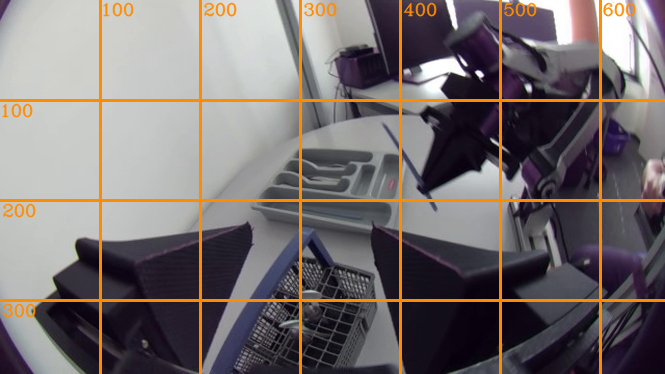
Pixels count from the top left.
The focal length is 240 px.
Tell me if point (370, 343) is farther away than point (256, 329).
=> yes
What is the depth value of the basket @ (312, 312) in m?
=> 0.236m
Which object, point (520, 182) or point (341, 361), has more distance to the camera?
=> point (520, 182)
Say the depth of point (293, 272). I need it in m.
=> 0.327m
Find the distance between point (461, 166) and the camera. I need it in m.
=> 0.246m
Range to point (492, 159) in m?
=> 0.218m
